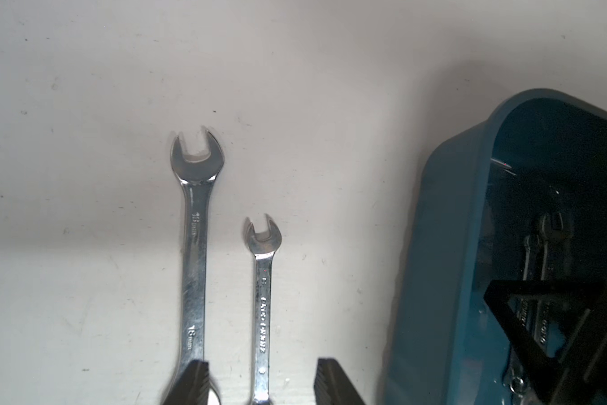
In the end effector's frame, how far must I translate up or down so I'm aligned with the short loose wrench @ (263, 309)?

down: 5.6 cm

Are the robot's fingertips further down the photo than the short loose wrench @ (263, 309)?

yes

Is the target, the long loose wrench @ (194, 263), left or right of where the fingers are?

left

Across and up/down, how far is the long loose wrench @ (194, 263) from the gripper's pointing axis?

left: 4.4 cm and down: 2.8 cm

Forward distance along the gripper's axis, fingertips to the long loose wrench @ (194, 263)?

8.8 cm

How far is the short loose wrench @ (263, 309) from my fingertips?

9.7 cm

